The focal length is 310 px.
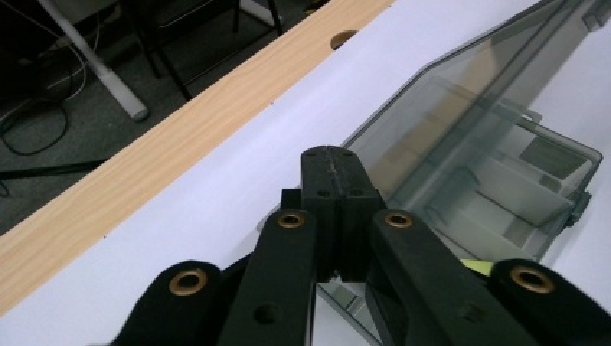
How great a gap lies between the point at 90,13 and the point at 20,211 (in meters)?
0.809

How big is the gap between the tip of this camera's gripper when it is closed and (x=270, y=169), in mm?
180

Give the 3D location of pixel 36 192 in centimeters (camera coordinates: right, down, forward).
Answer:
(-98.2, 7.0, 113.3)

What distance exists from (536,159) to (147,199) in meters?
0.349

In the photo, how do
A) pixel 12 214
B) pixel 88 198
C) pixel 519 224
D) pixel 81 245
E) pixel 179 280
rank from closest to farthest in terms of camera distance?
1. pixel 179 280
2. pixel 519 224
3. pixel 81 245
4. pixel 88 198
5. pixel 12 214

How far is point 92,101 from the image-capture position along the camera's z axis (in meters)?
1.354

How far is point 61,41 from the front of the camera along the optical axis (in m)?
1.503

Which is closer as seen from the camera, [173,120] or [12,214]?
[173,120]

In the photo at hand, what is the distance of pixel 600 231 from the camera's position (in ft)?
0.742

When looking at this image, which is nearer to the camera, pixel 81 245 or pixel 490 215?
pixel 490 215

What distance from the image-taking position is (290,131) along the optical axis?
30.8 centimetres

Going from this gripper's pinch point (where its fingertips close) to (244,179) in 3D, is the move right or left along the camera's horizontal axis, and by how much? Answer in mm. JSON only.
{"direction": "left", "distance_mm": 65}

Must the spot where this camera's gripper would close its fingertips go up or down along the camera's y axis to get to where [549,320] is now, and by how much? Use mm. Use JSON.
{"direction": "down", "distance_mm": 17}

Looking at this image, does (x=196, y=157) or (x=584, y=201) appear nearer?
(x=584, y=201)

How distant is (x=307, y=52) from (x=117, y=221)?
11.48 inches

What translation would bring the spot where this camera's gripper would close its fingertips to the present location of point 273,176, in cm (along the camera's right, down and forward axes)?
(-3.9, -0.4, 17.0)

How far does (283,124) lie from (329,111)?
0.048 metres

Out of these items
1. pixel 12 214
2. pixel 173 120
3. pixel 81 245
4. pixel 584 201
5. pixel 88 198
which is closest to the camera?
pixel 584 201

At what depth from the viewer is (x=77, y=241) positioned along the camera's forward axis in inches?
11.65

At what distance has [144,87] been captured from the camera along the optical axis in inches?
53.91

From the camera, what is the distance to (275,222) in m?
0.074

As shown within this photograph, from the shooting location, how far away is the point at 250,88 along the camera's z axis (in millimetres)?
378

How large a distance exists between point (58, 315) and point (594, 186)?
0.430m

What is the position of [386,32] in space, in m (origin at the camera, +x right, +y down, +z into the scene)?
(0.096, -0.166, 0.366)

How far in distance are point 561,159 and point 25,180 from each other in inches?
61.18

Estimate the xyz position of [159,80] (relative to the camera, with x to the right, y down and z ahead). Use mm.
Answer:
(-652, -416, 1387)

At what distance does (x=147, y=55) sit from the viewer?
4.071 feet
